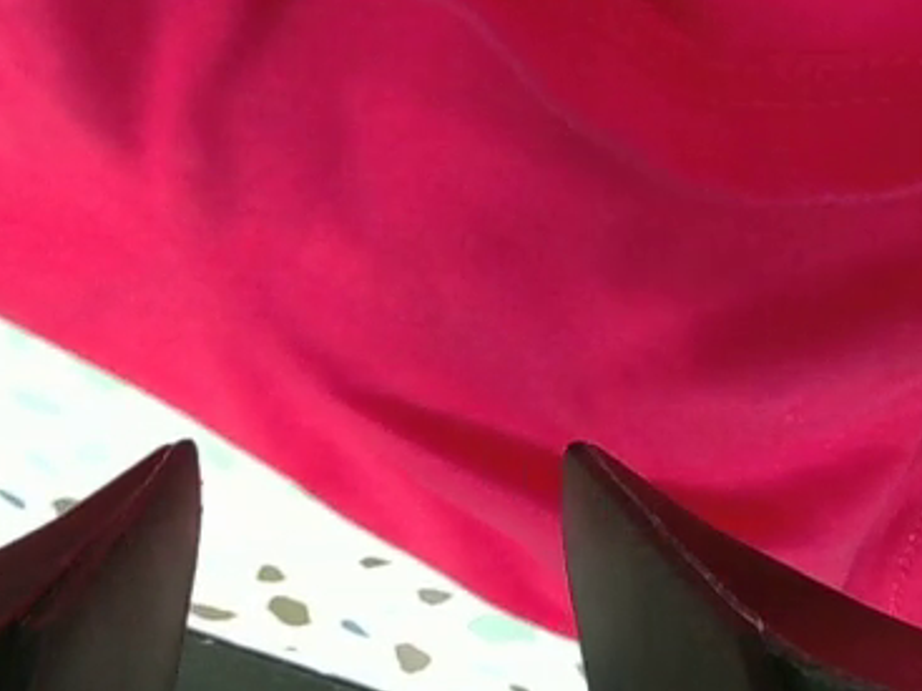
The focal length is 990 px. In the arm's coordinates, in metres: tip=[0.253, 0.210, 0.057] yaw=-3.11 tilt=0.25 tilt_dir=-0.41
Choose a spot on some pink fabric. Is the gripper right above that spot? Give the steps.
Pink fabric: pixel (453, 104)
Spot straight below the gripper: (433, 282)
Error right in the picture ≈ 0.003 m
Error up in the picture ≈ 0.037 m
Picture right, in the arm's axes = (cos(yaw), sin(yaw)) = (cos(-3.11), sin(-3.11)) = (-1.000, -0.032)
Picture up, in the arm's axes = (-sin(yaw), cos(yaw)) = (0.032, -1.000)
Move = error right × picture right + error up × picture up = 0.003 × (-1.000, -0.032) + 0.037 × (0.032, -1.000) = (-0.002, -0.037) m
Goal = tip + move = (0.253, 0.210) + (-0.002, -0.037) = (0.251, 0.173) m
Distance to move = √((-0.002)² + (-0.037)²) = 0.037 m
Lined up (within 0.02 m)? 0.037 ≥ 0.02, so no
